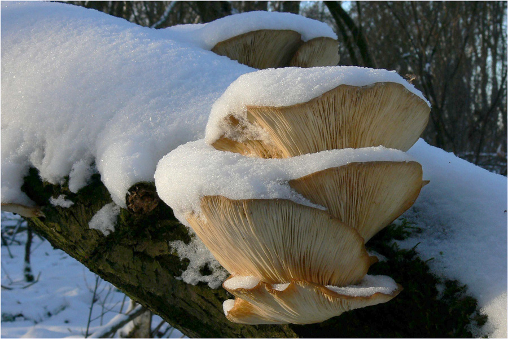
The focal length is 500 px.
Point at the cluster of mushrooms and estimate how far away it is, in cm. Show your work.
Pixel: (351, 193)
Edges: (279, 321), (336, 42)
Size in pixels = √((336 - 279)² + (321 - 42)²) = 285 px
True size ≈ 18.1 cm
Depth = focal length · true size / size in pixels = 500 · 18.1 / 285 = 31.8 cm
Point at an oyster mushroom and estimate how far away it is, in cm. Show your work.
Pixel: (364, 192)
Edges: (293, 188), (419, 190)
Size in pixels = √((419 - 293)² + (190 - 188)²) = 126 px
True size ≈ 8.0 cm
Depth = focal length · true size / size in pixels = 500 · 8.0 / 126 = 31.7 cm
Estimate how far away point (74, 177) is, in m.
0.419
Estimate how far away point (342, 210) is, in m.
0.325
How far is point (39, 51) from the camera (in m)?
0.471
